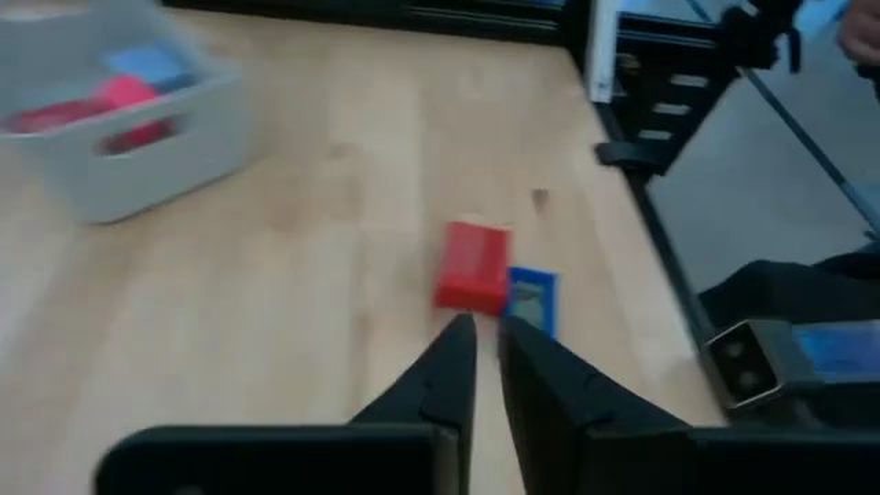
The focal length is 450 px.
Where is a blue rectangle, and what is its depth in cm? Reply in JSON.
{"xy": [524, 277], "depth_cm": 30.5}
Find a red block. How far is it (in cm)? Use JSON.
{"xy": [472, 281], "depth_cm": 28.2}
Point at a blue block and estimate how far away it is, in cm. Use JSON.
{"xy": [145, 61], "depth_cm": 36.9}
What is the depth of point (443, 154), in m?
0.40
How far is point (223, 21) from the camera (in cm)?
48.2
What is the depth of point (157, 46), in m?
0.38
